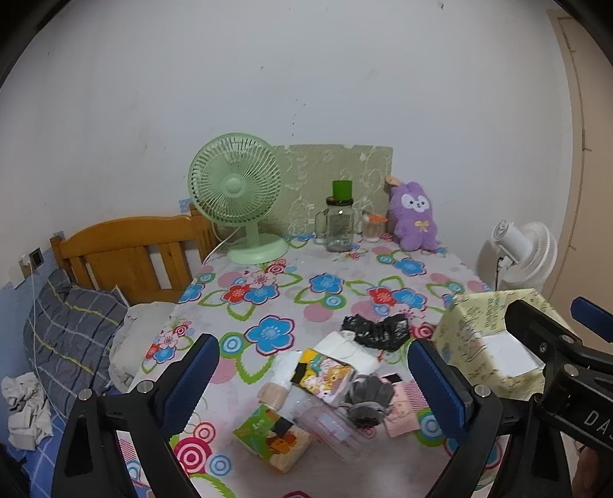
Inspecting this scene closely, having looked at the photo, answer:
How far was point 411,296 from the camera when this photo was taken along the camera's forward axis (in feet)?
1.479

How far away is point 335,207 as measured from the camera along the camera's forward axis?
61.0 cm

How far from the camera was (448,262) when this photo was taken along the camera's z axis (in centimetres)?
57.3

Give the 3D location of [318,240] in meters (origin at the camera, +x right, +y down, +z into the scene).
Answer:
(0.035, -0.027, 0.733)

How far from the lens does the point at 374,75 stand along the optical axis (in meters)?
0.575

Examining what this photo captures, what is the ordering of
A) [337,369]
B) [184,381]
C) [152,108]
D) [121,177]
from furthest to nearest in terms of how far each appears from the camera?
[121,177]
[152,108]
[337,369]
[184,381]

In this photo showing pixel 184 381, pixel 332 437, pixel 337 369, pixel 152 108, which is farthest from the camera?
pixel 152 108

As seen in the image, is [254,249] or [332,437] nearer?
[332,437]

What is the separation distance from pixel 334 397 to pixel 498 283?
834 mm

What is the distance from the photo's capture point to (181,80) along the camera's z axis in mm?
552

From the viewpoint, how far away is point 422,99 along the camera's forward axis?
599 mm

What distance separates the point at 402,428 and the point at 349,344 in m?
0.142

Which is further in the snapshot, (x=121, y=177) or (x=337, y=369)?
(x=121, y=177)

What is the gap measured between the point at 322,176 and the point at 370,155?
0.536ft

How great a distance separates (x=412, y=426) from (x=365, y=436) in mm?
58

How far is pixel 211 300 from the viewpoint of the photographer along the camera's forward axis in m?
0.470

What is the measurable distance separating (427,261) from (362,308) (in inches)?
10.91

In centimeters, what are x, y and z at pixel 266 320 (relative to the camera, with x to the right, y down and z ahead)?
(-7.1, 12.5, 41.0)

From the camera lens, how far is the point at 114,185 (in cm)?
66.6

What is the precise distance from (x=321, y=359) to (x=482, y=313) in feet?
0.819

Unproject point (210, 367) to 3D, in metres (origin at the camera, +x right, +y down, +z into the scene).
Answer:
(-0.044, 0.053, 0.095)

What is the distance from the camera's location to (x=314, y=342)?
357 millimetres

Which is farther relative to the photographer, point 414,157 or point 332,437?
point 414,157
